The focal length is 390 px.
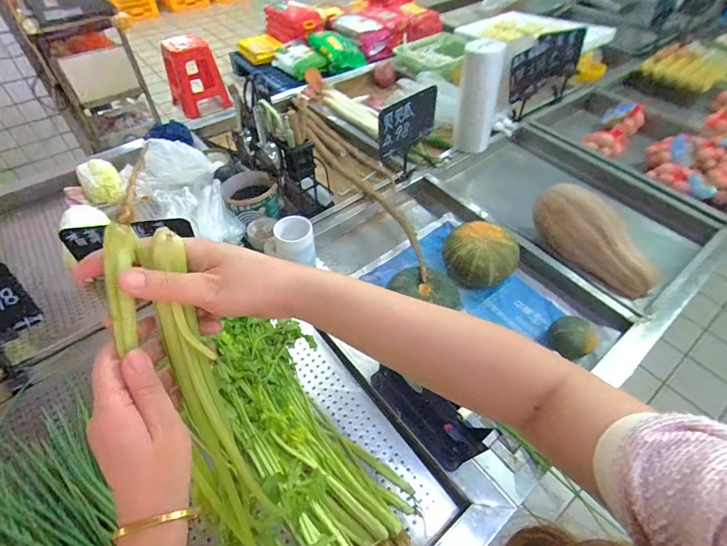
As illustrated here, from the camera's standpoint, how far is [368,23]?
199.0 cm

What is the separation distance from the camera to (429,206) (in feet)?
3.273

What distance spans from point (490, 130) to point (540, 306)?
1.686ft

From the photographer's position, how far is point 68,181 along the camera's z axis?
1036 mm

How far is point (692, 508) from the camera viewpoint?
0.669 ft

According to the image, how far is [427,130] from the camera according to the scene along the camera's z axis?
3.168 ft

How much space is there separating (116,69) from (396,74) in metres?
1.267

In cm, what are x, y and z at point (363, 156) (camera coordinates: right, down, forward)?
(0.0, -33.9, 111.8)

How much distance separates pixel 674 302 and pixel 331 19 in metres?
2.031

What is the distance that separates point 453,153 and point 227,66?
1843mm

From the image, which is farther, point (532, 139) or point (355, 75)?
point (355, 75)

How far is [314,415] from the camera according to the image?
0.676 metres

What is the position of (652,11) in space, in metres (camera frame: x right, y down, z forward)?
(0.969, -0.876, 1.294)

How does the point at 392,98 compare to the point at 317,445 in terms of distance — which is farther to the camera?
the point at 392,98

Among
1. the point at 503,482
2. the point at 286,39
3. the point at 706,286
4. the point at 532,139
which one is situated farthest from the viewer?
the point at 286,39

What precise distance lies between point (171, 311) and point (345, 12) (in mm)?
2246

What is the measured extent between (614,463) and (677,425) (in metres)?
0.045

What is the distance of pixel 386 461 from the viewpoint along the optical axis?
0.662 metres

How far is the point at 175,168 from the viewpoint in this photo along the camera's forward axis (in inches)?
38.21

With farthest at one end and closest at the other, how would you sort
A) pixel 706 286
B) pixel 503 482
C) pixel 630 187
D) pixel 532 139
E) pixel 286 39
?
1. pixel 286 39
2. pixel 706 286
3. pixel 532 139
4. pixel 630 187
5. pixel 503 482

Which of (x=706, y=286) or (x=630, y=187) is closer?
(x=630, y=187)

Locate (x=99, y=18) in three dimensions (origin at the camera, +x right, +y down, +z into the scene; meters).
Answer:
(-1.052, -1.012, 1.532)

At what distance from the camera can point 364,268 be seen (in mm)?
922
